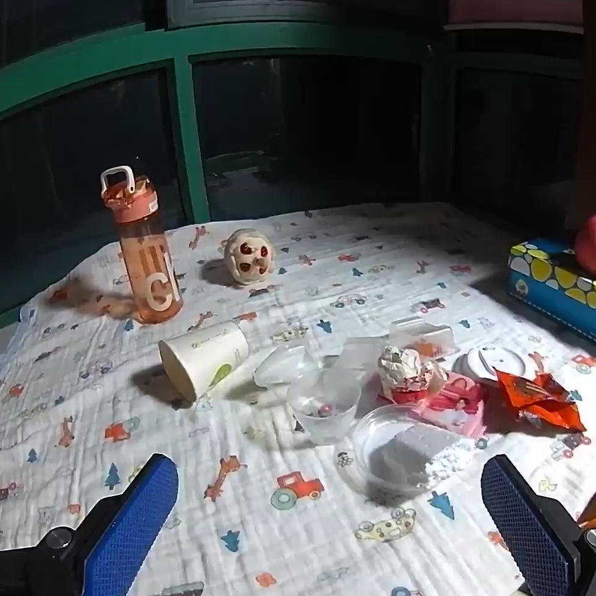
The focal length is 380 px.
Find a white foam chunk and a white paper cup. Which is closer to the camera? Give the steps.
White foam chunk: at (426, 454), depth ≈ 26.7 cm
White paper cup: at (197, 361), depth ≈ 36.6 cm
Comparison: 26.7 < 36.6
Closer to the camera: white foam chunk
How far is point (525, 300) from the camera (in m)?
0.51
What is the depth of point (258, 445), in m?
0.34
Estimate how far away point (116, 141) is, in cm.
54.0
